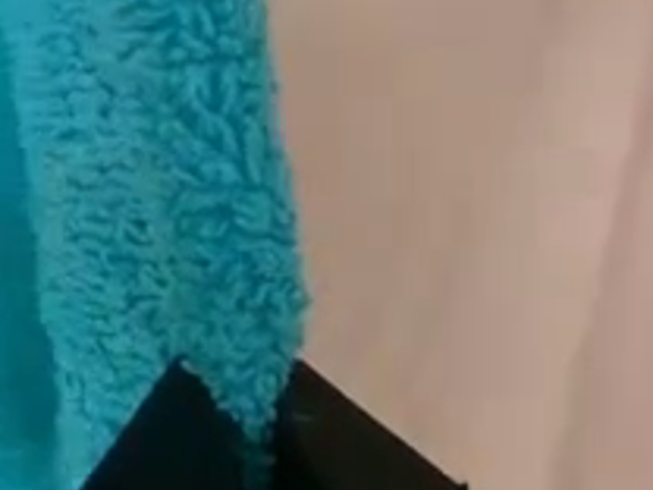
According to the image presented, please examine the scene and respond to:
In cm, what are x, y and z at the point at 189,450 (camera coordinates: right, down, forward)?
(-1.1, 1.6, 7.8)

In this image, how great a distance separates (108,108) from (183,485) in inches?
2.19

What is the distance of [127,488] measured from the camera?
2.78 inches

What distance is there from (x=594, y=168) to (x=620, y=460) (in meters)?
0.061

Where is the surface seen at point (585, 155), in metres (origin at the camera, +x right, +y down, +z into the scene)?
(0.053, -0.019, 0.227)

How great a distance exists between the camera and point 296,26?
206 millimetres

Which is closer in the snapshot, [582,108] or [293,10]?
[293,10]

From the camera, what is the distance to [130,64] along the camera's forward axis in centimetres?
11.3

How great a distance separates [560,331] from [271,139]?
0.124 meters

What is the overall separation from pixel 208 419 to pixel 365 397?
12.0 cm

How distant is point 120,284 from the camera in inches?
4.45

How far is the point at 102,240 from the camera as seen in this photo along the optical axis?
0.115 m

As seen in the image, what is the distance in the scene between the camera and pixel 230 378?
0.313ft

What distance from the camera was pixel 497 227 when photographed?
0.217 m

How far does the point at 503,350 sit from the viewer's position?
0.703 ft

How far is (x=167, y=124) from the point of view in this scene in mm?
110

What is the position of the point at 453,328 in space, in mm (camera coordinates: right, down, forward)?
(24, 17, 211)

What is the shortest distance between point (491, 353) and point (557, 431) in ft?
0.069
